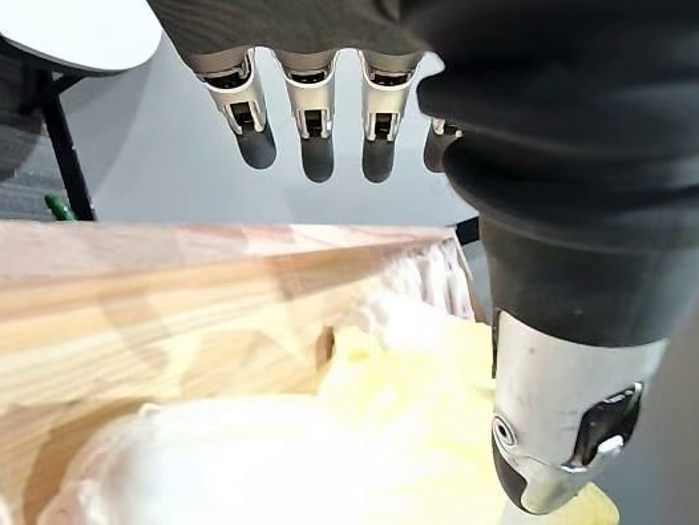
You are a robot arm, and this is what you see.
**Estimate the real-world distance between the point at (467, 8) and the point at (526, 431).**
Estimated: 90 mm.

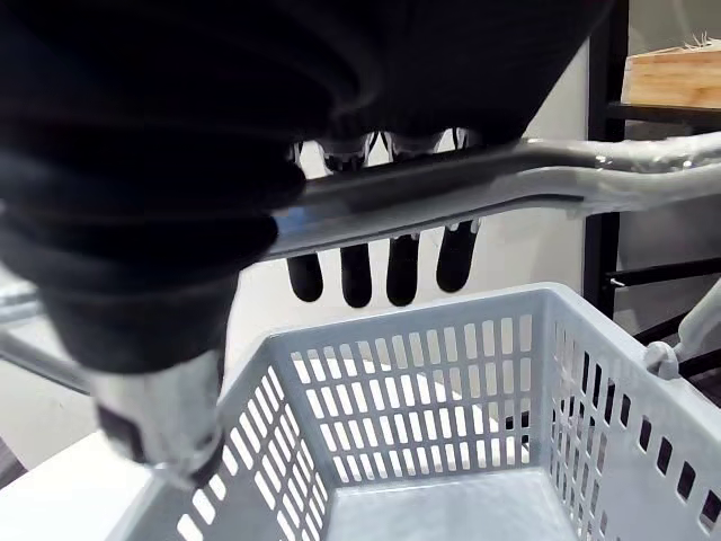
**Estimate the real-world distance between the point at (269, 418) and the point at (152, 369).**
Estimated: 381 mm.

